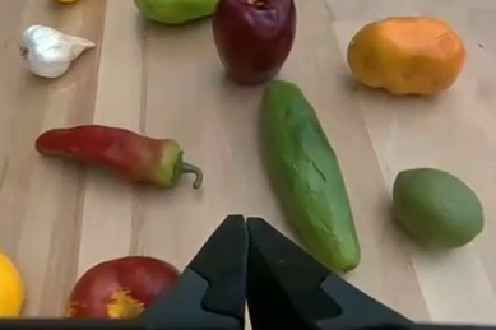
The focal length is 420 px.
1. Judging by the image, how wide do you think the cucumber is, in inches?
1.9 inches
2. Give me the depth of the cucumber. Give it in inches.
11.4 inches
